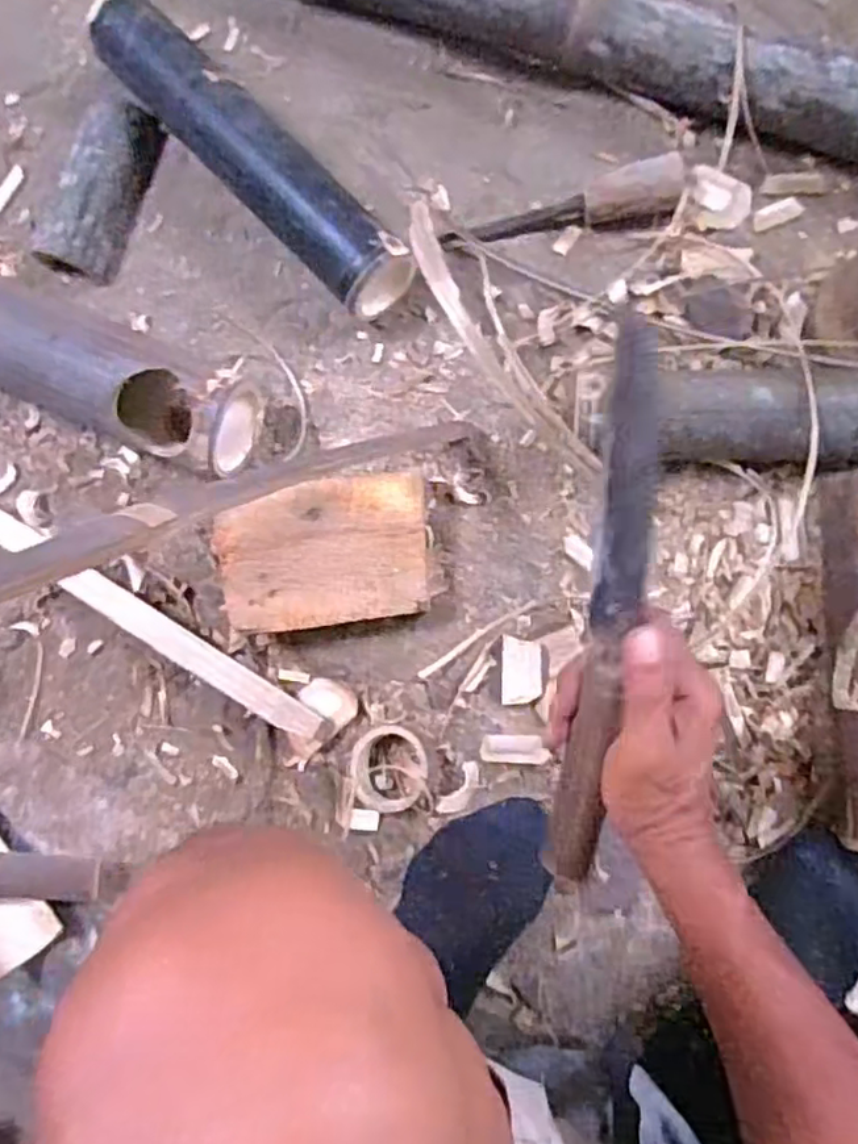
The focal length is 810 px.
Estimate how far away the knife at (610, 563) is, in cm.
42.6
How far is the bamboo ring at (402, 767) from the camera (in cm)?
65.6
